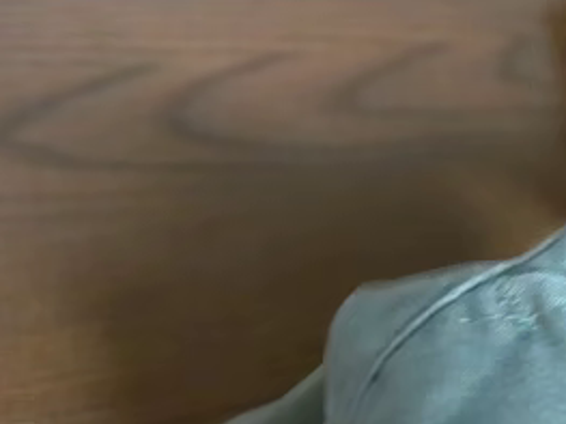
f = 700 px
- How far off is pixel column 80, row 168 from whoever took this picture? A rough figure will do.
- I'd say 40 cm.
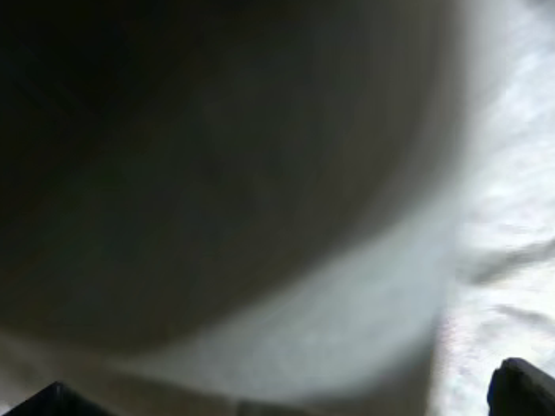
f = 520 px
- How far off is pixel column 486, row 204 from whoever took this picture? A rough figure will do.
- I'd say 15 cm.
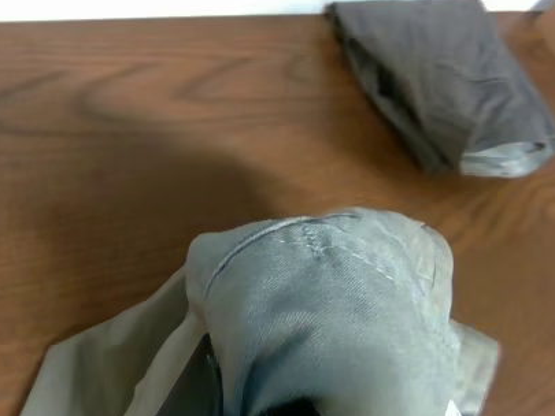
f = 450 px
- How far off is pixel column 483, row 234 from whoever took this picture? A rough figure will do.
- I'd say 54 cm.
